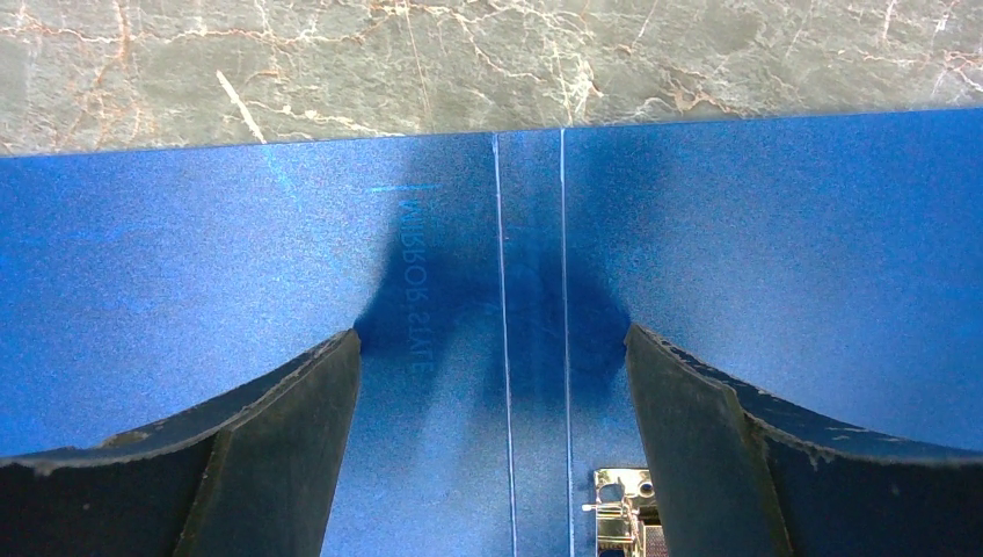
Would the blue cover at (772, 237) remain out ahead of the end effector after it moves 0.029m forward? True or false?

false

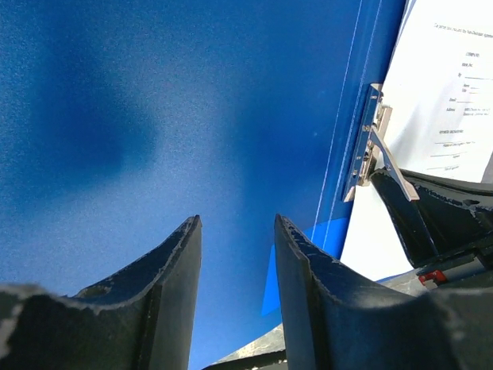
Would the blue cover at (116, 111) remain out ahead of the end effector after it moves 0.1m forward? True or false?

false

